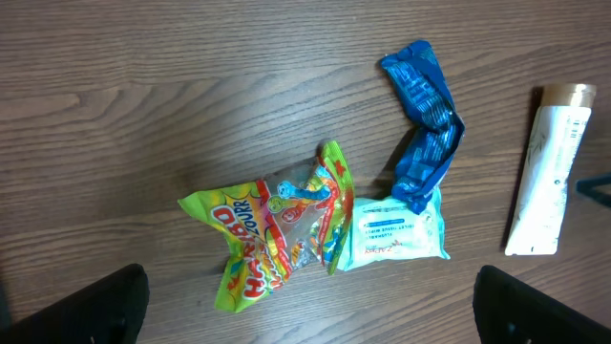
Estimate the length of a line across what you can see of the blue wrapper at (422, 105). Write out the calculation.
Actual size ≈ 16.6 cm
Opposite edges: (417, 41), (431, 196)
Size in pixels = sqrt((431 - 417)^2 + (196 - 41)^2) = 156 px
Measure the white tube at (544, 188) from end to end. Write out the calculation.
Actual size ≈ 21.0 cm
Opposite edges: (528, 255), (570, 84)
Size in pixels = sqrt((570 - 528)^2 + (255 - 84)^2) = 176 px
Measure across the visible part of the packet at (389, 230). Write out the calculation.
Actual size ≈ 6.6 cm
Opposite edges: (386, 198), (393, 259)
Size in pixels = sqrt((393 - 386)^2 + (259 - 198)^2) = 61 px
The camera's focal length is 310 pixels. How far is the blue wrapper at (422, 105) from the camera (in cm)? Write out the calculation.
Distance from the camera = focal length * actual size / size in pixels = 310 * 16.6 / 156 = 33.0 cm
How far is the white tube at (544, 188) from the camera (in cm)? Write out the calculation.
Distance from the camera = focal length * actual size / size in pixels = 310 * 21.0 / 176 = 37.0 cm
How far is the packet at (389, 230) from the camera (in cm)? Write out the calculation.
Distance from the camera = focal length * actual size / size in pixels = 310 * 6.6 / 61 = 33.5 cm
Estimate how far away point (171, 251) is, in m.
0.321
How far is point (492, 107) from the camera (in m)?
0.371
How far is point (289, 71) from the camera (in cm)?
32.1
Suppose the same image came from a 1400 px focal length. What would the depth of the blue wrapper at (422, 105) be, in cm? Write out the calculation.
Distance from the camera = focal length * actual size / size in pixels = 1400 * 16.6 / 156 = 149.0 cm
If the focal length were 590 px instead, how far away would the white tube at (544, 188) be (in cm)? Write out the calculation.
Distance from the camera = focal length * actual size / size in pixels = 590 * 21.0 / 176 = 70.4 cm
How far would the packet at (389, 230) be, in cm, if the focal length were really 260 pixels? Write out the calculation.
Distance from the camera = focal length * actual size / size in pixels = 260 * 6.6 / 61 = 28.1 cm
